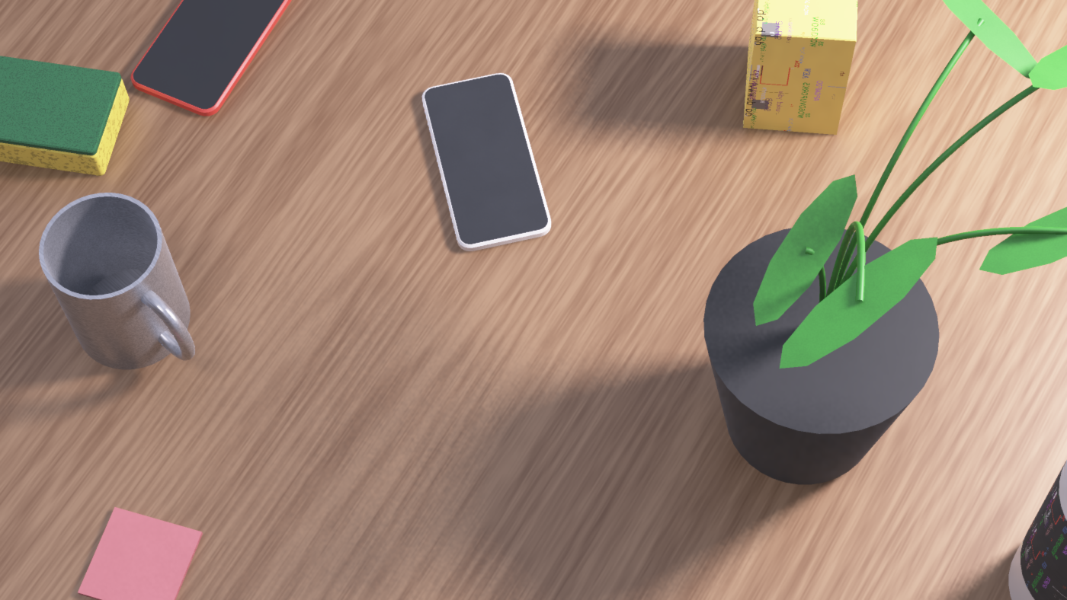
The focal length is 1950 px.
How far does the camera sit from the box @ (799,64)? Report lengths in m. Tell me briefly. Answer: 1.4 meters.
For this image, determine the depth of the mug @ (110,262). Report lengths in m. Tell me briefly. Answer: About 1.4 meters.
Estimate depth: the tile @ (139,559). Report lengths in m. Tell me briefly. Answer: Around 1.3 meters.
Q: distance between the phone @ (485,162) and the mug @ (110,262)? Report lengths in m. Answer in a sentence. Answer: The distance is about 0.3 meters.
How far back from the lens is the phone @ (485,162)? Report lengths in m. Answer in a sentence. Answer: The camera is 1.4 meters from the phone @ (485,162).
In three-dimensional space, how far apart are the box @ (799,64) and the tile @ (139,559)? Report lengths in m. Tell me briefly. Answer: Around 0.6 meters, point to point.
